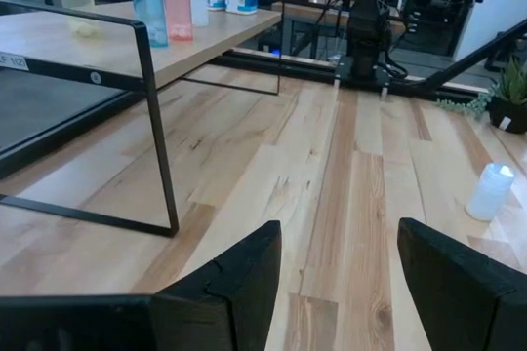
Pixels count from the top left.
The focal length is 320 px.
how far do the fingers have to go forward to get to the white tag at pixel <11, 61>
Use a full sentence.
Depth-wise, along the approach, the white tag at pixel <11, 61> lies in front of the fingers by 13.3 cm.
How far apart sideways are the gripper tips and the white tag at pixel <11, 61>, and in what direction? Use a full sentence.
I need to move sideways to line up with the white tag at pixel <11, 61>, and the move is 21.6 cm to the left.
